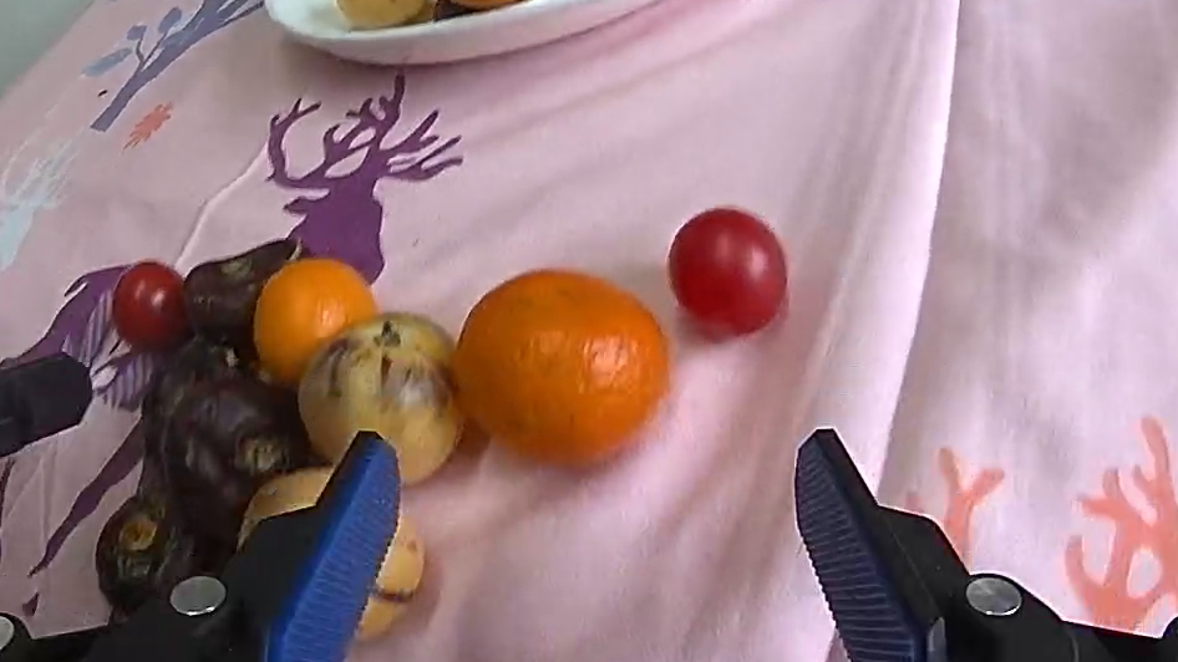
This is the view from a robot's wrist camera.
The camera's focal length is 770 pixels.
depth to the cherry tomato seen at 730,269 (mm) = 171
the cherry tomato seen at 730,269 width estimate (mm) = 26
